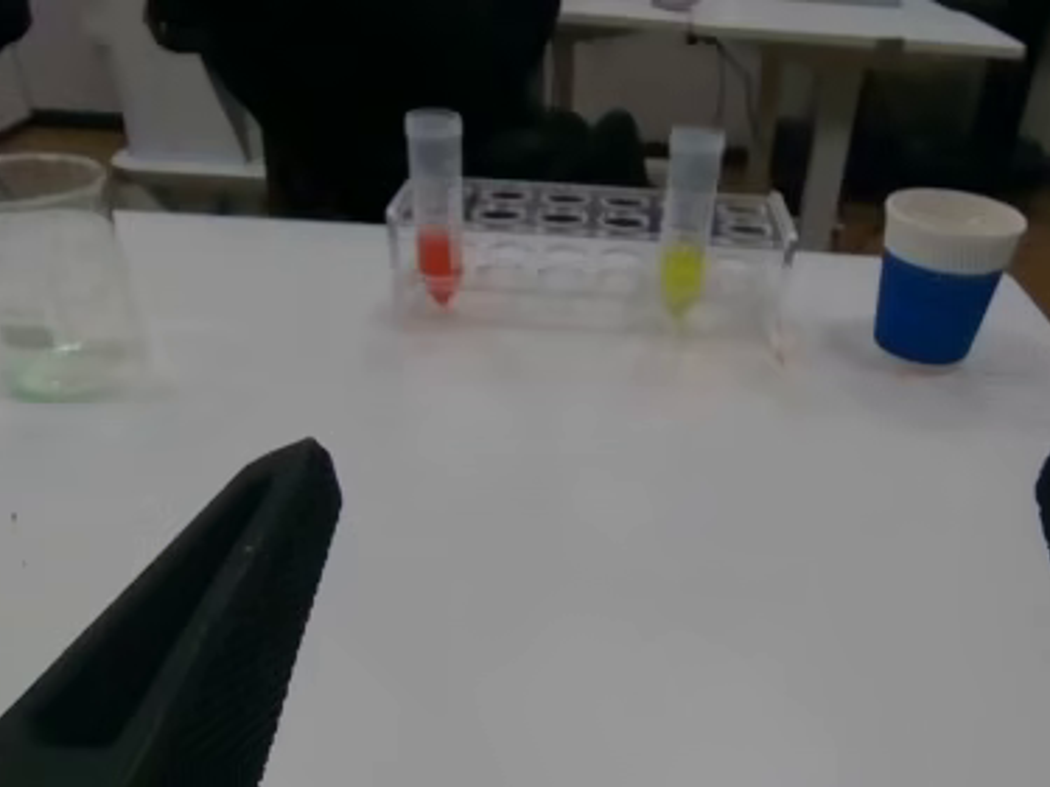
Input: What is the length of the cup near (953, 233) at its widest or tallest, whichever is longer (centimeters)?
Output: Roughly 10.0 cm.
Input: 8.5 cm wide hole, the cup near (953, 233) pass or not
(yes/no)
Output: Yes
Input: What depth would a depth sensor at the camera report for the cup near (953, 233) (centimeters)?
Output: It's about 49.4 cm away.
